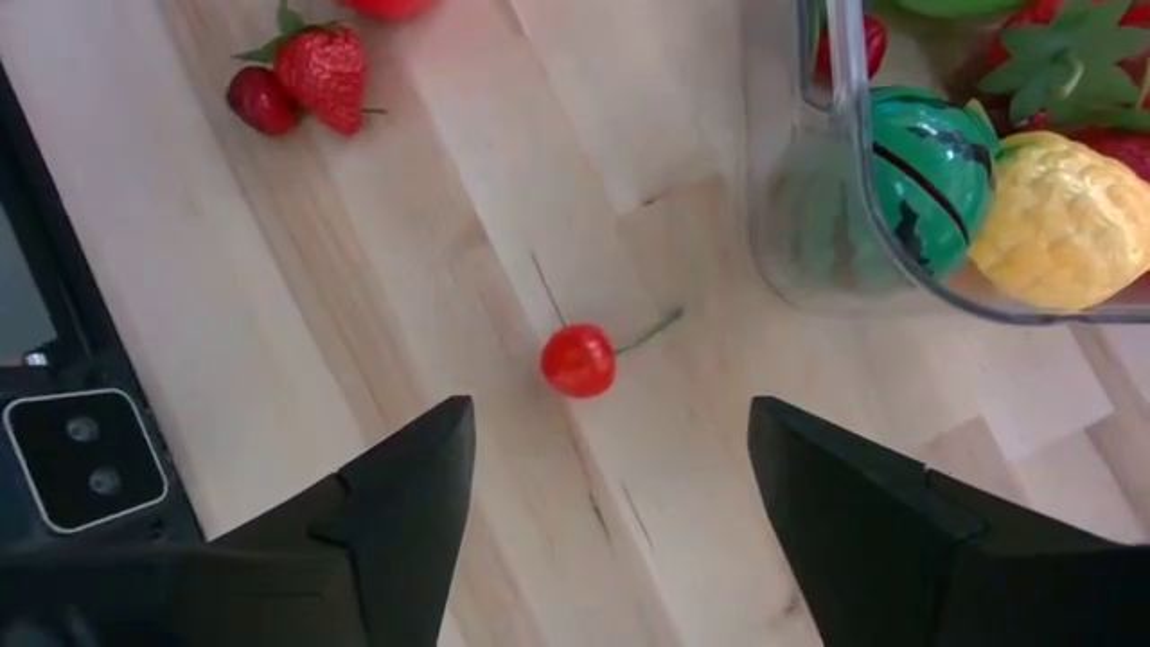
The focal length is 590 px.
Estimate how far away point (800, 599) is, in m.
0.207
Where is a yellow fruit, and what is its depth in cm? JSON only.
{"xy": [1061, 227], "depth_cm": 16.7}
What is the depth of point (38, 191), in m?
0.217
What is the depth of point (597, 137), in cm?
22.0
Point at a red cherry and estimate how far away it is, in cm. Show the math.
Position in the image: (575, 360)
Endpoints: (541, 361), (615, 361)
Size in pixels = 615 - 541 = 74 px
Physical size ≈ 2.5 cm
Distance = focal length * physical size / size in pixels = 590 * 2.5 / 74 = 19.9 cm
